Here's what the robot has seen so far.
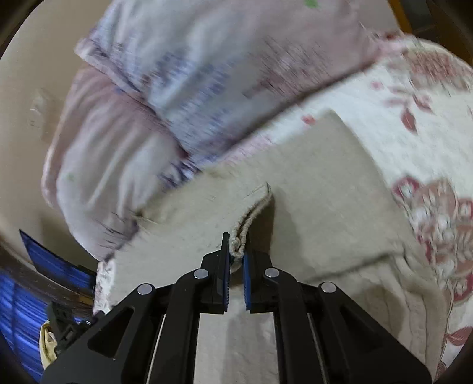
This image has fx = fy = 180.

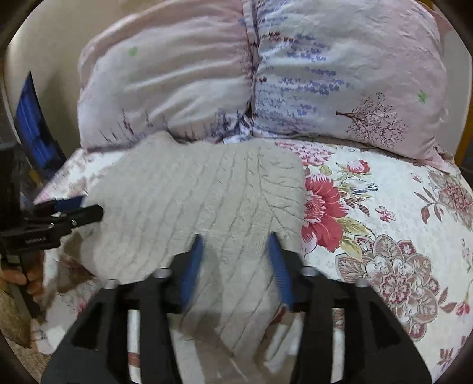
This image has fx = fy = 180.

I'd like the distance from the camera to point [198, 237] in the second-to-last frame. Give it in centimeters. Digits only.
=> 21.9
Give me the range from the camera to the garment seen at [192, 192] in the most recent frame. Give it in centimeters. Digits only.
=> 15.4
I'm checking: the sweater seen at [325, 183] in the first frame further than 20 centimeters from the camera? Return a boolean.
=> false
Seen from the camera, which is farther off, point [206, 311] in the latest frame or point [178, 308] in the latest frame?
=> point [206, 311] in the latest frame
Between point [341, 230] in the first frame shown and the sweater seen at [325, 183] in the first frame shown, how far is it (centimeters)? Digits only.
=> 4.3
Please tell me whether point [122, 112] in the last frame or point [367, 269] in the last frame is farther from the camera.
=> point [122, 112] in the last frame
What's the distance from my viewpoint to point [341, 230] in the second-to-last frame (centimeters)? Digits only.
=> 11.0
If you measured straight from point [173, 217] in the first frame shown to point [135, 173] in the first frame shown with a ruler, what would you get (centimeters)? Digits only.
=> 10.2
